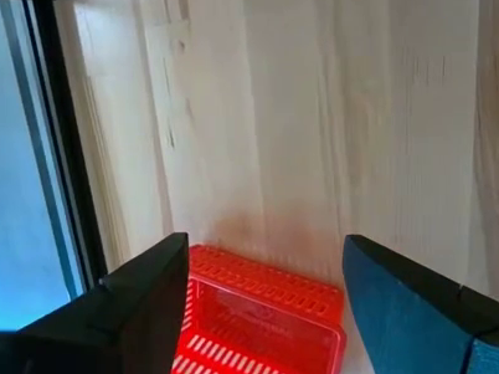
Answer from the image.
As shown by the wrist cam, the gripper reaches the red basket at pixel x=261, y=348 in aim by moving down.
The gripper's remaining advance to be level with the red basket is 17.4 centimeters.
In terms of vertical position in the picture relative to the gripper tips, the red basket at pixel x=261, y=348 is further down.
